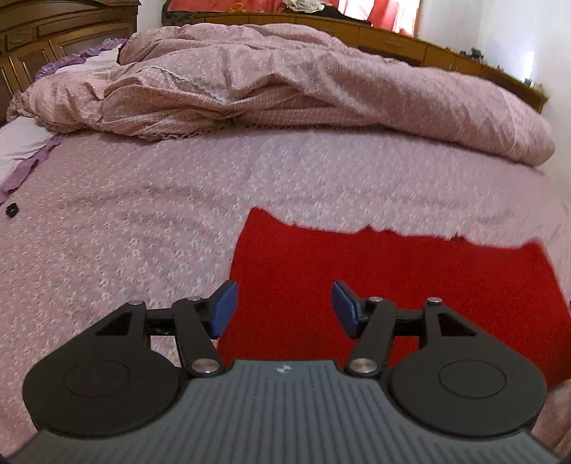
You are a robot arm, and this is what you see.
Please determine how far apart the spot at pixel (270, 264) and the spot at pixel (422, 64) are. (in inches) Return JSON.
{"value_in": 93}
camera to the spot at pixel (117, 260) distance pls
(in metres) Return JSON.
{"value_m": 0.26}
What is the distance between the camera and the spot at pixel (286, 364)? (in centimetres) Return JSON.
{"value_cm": 6}
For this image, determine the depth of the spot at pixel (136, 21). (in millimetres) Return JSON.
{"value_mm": 1239}
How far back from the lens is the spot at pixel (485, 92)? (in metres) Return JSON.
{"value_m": 0.57}
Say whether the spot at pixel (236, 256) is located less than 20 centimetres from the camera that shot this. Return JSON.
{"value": false}
